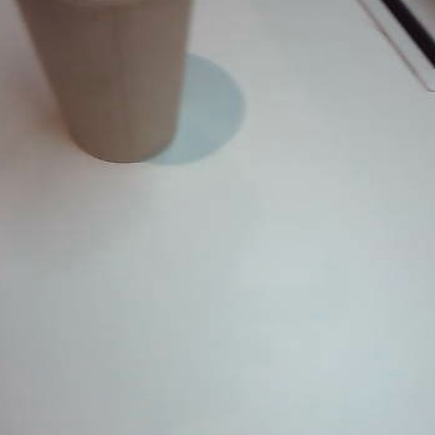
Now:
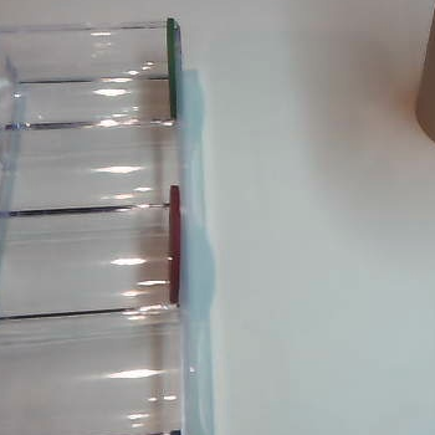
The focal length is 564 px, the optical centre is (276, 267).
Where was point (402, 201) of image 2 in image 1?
[61, 214]
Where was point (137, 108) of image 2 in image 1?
out of view
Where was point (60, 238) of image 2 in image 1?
out of view
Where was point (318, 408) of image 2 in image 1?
out of view
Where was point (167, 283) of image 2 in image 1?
out of view
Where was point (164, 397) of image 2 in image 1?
out of view
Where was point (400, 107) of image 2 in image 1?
[53, 127]
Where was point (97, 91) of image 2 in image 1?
out of view
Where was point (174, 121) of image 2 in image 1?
out of view
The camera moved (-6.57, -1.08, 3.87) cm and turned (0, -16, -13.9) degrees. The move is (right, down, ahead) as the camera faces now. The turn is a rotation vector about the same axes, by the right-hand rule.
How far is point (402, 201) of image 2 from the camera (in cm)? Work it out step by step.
In image 1: (61, 214)
Lens distortion: small
Corrected for the turn = (61, 214) rotated by (0, 16, 13.9) degrees = (244, 188)
Disparity in x = 244 - 402 = -158 px
Pixels from centre = 244 - 276 = -32 px
Depth = (focal length * move right - pixels from centre * move ahead) / disparity = (564 * (-6.57) - (-32) * 3.87) / (-158) = (-3705.48 - (-123.84)) / (-158) = -3581.64 / (-158) = 22.7 cm
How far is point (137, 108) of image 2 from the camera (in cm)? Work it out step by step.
In image 1: out of view, so can't triangulate
Depth ≈ 24.6 cm
